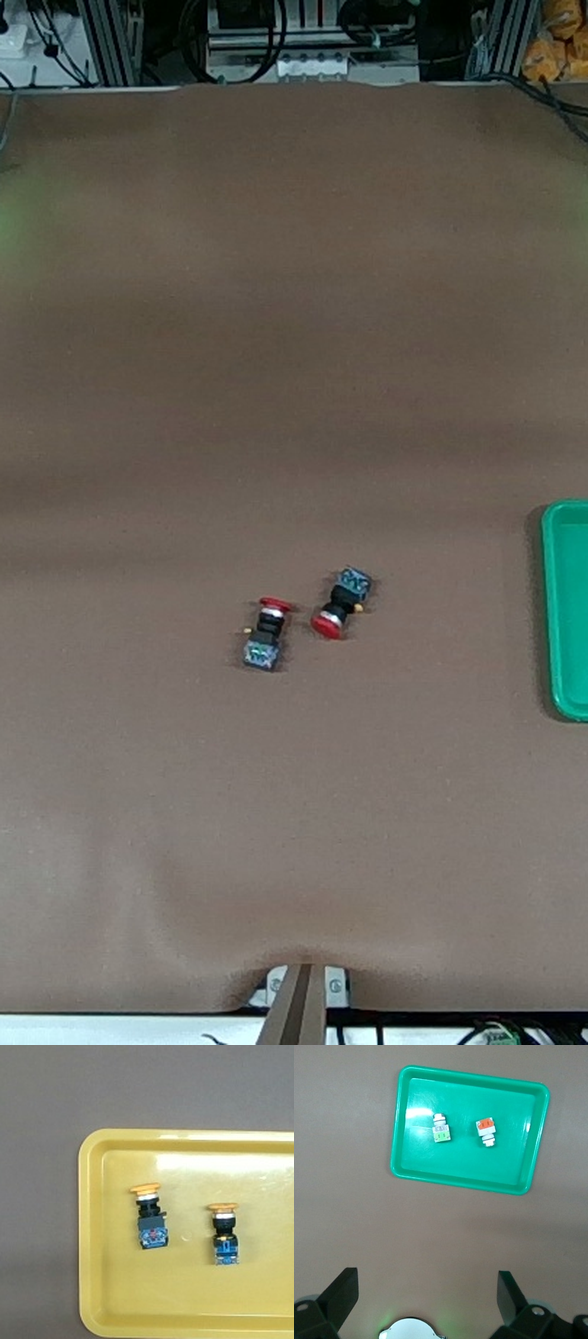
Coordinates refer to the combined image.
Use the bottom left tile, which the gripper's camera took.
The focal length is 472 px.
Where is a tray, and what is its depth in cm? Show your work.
Location: (281, 1292)
Edge pixels: (209, 1338), (213, 1130)
Apparent size = √((213 − 209)² + (1338 − 1130)²) = 208 px
True size ≈ 26.4 cm
Depth = focal length × true size ÷ apparent size = 472 × 26.4 ÷ 208 = 59.9 cm
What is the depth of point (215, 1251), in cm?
58.9
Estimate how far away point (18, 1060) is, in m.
0.59
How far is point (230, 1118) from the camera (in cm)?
60.1
